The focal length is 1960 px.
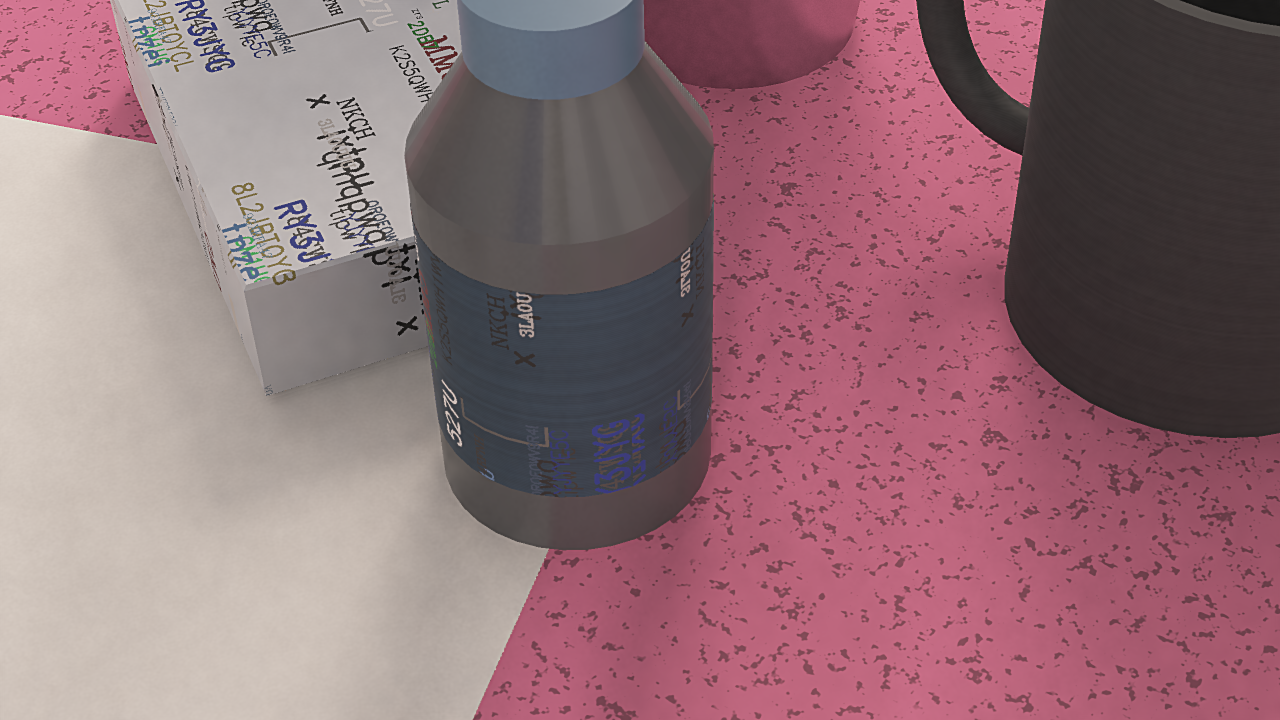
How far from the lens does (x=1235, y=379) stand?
0.376m

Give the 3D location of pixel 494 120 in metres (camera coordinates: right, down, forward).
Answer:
(-0.023, -0.038, 0.315)

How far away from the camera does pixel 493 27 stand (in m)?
0.304

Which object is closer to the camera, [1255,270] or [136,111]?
[1255,270]

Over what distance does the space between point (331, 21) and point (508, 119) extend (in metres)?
0.144

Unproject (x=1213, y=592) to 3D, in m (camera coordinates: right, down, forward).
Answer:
(0.105, 0.043, 0.360)

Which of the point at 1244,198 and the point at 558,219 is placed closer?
the point at 558,219

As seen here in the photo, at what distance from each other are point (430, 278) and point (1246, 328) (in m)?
0.153

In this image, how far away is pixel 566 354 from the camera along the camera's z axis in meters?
0.334

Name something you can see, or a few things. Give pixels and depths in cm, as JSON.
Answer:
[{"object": "box", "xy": [297, 163], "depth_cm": 40.7}]

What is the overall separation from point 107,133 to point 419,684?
0.184 metres

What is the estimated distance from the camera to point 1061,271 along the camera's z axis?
384 millimetres

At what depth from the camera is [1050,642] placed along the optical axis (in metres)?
0.352

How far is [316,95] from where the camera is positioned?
0.424 m

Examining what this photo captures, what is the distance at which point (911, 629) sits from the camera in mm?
355

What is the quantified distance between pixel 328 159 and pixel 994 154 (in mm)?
154

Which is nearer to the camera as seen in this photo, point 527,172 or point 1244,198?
point 527,172

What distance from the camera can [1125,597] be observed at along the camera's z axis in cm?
35.9
